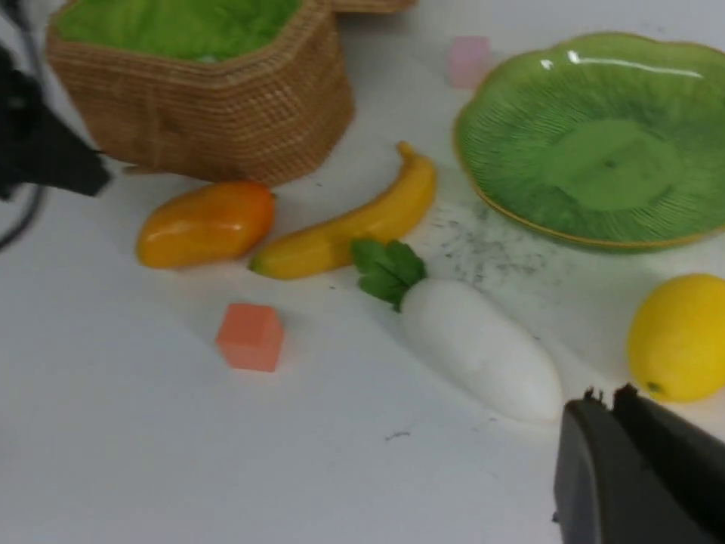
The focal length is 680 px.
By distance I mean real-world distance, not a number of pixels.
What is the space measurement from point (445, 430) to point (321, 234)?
179 millimetres

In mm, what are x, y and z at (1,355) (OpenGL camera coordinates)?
(-301, -70, -562)

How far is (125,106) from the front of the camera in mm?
617

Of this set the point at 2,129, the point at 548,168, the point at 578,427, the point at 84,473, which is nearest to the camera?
the point at 578,427

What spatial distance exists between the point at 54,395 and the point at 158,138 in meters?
0.248

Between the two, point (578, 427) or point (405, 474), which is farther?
point (405, 474)

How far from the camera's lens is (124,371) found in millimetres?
528

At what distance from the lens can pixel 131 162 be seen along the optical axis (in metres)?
0.693

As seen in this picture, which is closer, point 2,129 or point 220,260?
point 2,129

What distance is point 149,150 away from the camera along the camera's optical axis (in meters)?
0.656

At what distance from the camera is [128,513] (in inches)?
17.74

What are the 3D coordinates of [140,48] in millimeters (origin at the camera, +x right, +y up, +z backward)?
(-224, 225, -691)

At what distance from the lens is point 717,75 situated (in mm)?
573

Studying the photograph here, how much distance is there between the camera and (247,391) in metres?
0.496

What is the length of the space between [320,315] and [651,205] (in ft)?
0.882

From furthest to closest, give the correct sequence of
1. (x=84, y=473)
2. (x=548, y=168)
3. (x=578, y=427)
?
(x=548, y=168), (x=84, y=473), (x=578, y=427)

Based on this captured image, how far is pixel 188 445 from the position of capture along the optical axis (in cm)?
47.6

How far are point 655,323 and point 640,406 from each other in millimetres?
332

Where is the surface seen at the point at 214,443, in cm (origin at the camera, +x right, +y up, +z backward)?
(-10.3, -12.0, -47.3)

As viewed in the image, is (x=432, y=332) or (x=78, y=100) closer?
(x=432, y=332)

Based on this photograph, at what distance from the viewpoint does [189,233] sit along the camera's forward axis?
0.544 meters

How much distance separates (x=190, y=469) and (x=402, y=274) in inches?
7.92

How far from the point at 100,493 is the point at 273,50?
0.350 metres
